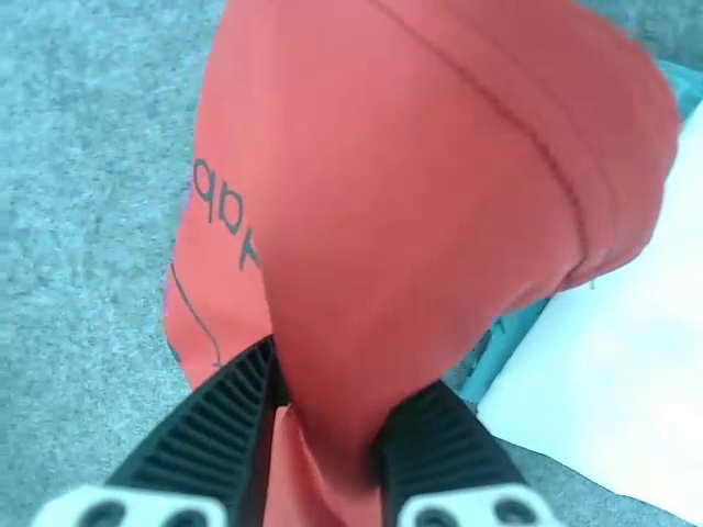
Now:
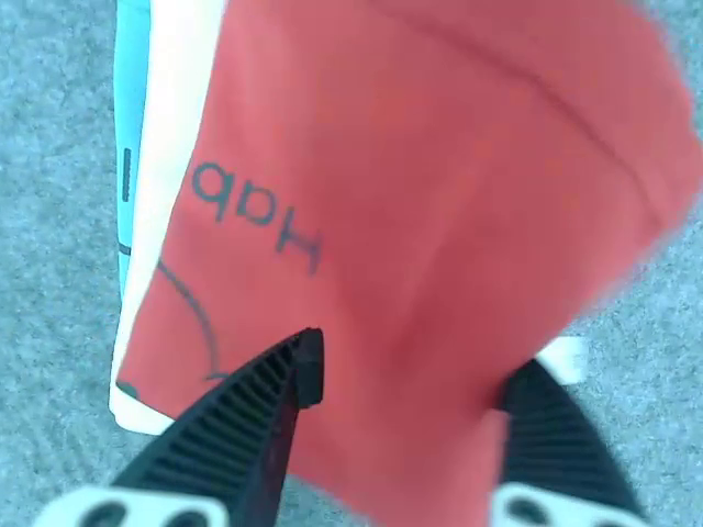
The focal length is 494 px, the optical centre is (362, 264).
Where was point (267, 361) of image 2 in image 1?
on the gripper
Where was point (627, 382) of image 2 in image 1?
out of view
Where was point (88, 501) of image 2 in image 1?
on the gripper
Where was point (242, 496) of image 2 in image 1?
on the gripper
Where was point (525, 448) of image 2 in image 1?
on the gripper
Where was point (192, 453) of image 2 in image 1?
on the gripper
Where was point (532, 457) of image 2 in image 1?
on the gripper
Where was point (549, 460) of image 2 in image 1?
on the gripper
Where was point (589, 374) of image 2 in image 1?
out of view
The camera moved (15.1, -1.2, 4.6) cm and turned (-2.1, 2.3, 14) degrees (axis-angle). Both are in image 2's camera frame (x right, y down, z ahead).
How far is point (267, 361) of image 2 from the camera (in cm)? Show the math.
In image 1: it moves with the camera, so can't triangulate
Depth ≈ 11.5 cm
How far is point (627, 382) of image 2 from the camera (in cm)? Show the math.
In image 1: out of view, so can't triangulate
Depth ≈ 22.6 cm
